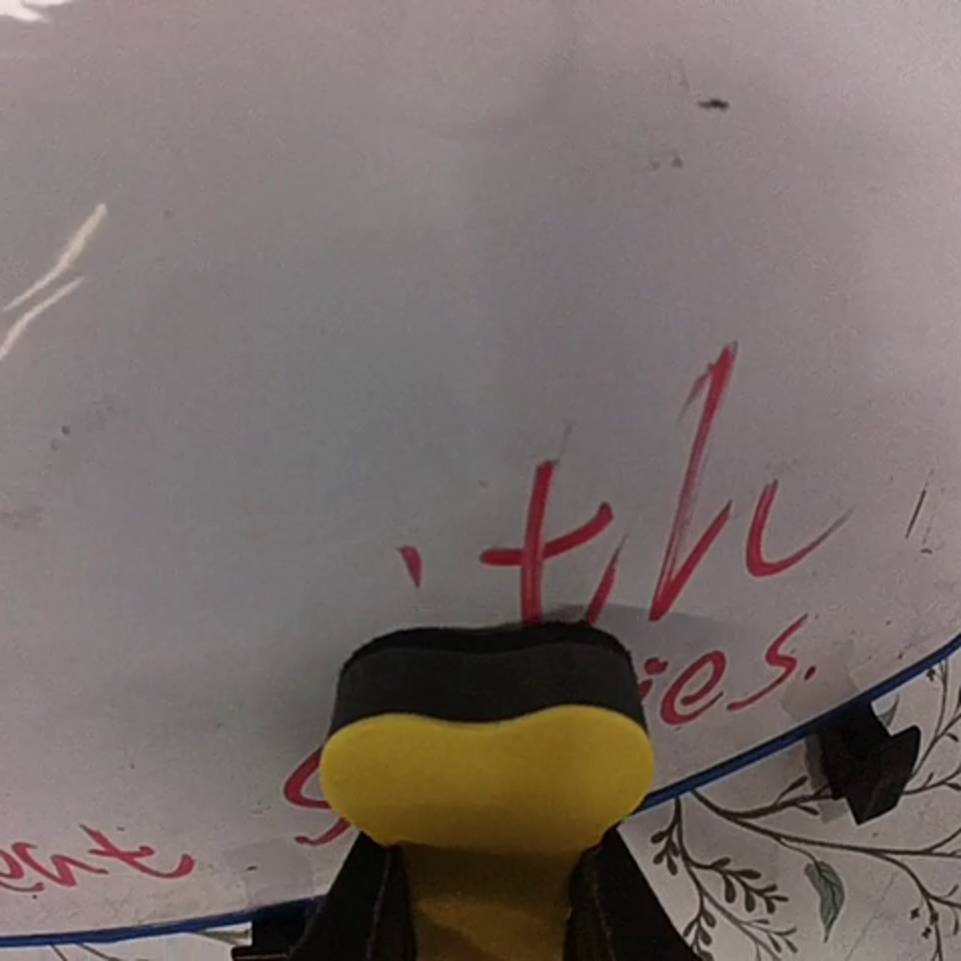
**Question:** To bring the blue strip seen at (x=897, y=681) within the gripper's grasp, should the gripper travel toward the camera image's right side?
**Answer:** yes

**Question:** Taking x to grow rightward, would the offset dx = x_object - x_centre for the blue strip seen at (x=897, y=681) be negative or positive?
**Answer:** positive

